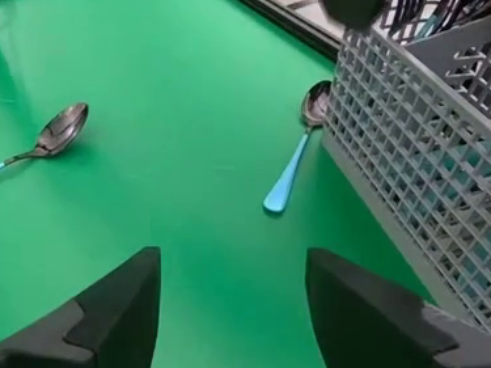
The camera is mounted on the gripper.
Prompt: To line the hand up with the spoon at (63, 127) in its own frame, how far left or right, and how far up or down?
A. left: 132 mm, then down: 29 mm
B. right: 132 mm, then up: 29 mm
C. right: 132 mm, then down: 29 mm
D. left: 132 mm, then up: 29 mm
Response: A

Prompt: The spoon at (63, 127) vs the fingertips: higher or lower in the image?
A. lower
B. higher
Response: B

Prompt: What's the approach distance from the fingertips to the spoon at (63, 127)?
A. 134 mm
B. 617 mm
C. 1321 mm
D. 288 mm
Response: D

